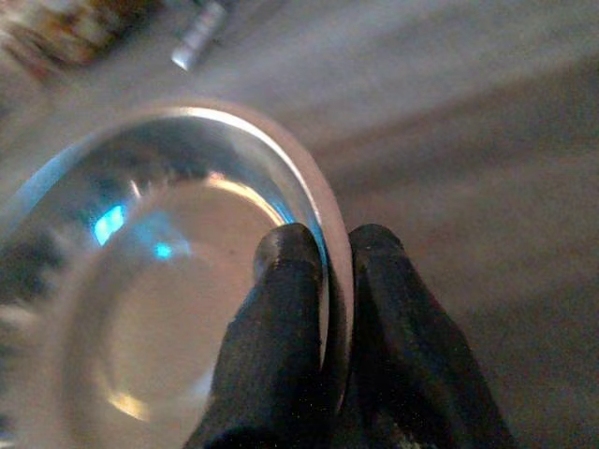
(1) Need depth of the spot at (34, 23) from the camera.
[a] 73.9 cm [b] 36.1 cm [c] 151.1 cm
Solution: [b]
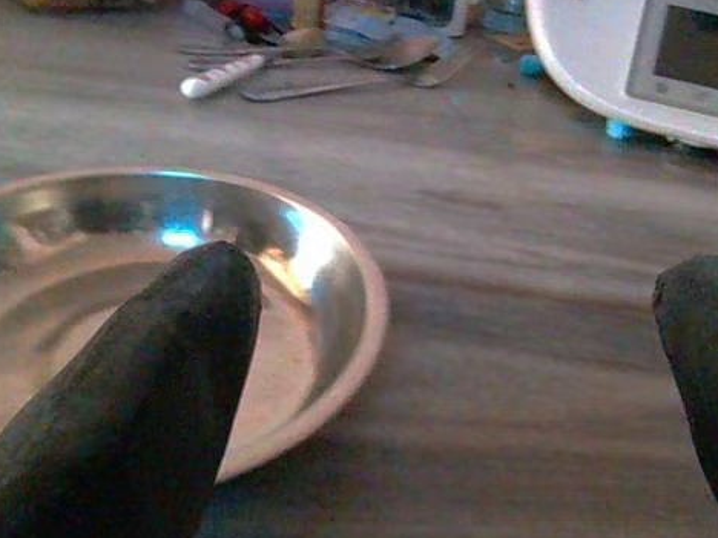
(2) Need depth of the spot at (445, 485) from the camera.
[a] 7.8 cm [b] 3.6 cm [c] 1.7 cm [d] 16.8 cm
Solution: [d]
